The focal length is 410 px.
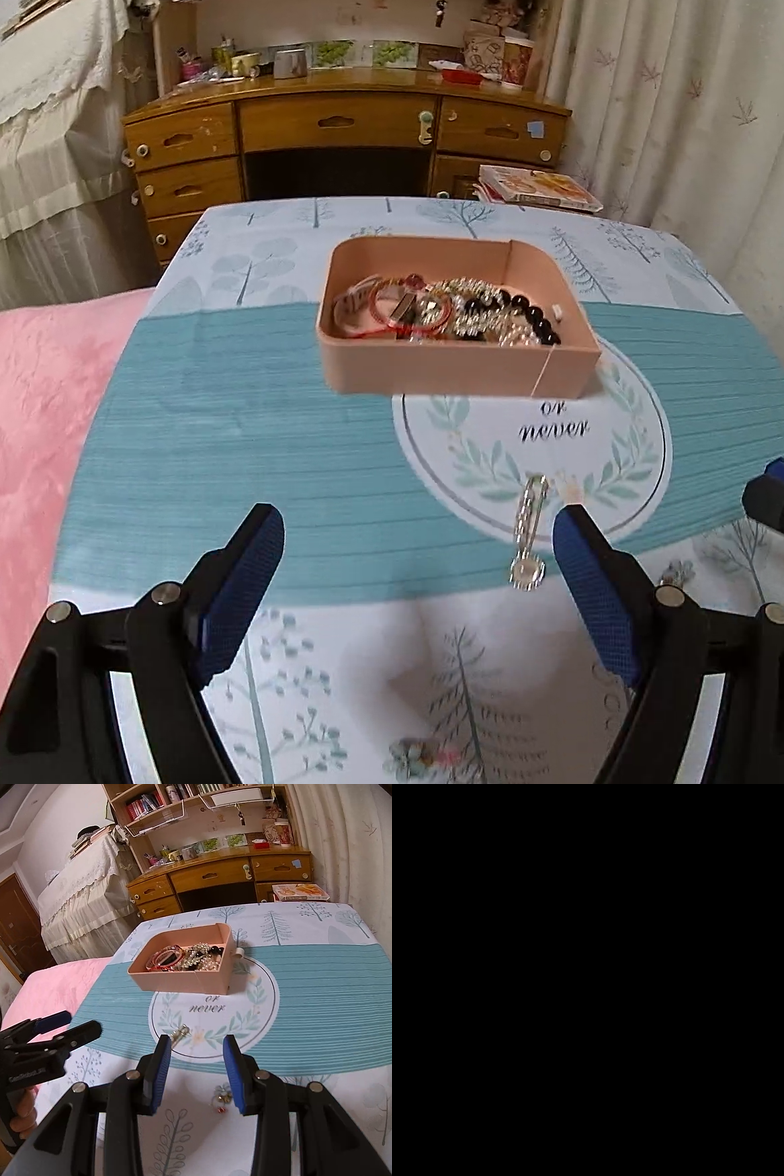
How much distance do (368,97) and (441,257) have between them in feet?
2.534

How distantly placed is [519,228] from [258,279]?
0.952 ft

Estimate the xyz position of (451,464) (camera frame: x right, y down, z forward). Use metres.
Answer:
(0.034, 0.042, 0.237)

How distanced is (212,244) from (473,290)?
0.901 ft

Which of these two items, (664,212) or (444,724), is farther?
(664,212)

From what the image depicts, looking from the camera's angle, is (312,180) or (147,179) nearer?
(147,179)

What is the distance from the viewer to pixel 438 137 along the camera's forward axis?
0.893 meters

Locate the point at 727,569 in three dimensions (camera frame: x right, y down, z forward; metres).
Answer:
(0.217, 0.115, 0.184)

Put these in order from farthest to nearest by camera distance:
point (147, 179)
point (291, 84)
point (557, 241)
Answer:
point (147, 179), point (291, 84), point (557, 241)

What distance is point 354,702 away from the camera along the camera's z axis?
0.151 meters

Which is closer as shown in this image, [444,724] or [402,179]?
[444,724]

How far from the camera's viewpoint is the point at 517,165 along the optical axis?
94.3 cm

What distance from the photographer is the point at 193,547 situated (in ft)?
0.645

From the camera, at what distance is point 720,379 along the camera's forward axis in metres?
0.295

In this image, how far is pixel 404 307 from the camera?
286 millimetres

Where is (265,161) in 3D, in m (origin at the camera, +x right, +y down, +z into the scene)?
(-0.365, -0.657, 1.011)

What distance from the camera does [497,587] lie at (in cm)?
19.0

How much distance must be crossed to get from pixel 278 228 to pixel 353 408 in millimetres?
257

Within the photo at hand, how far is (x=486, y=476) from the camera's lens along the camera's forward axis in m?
0.232

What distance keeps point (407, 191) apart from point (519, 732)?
52.31 inches

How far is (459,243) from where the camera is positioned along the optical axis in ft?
1.042

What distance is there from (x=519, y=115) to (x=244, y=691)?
1.148m

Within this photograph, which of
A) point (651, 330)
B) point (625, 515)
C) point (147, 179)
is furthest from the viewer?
point (147, 179)
